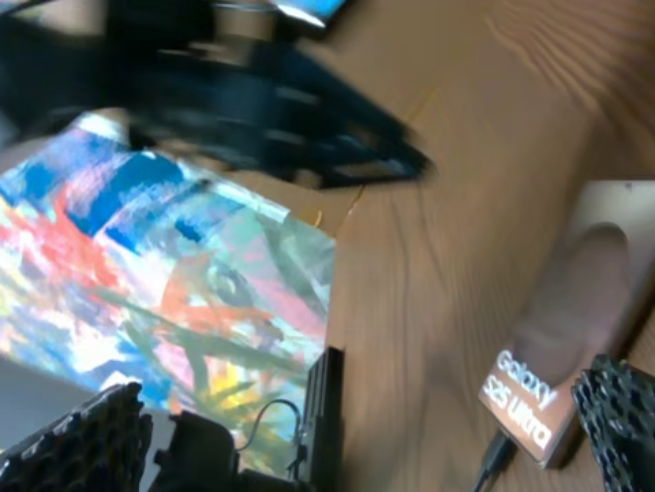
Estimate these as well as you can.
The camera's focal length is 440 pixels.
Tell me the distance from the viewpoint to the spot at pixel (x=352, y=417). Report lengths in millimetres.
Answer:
The spot at pixel (x=352, y=417) sits about 471 millimetres away.
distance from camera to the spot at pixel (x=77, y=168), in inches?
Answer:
35.9 inches or so.
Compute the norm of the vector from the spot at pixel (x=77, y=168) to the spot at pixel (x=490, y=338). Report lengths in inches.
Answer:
About 35.1 inches.
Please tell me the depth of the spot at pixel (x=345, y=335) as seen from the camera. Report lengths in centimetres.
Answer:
Roughly 59.8 centimetres from the viewpoint.
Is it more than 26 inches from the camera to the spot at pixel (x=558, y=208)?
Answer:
no
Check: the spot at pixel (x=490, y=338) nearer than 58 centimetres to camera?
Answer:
yes
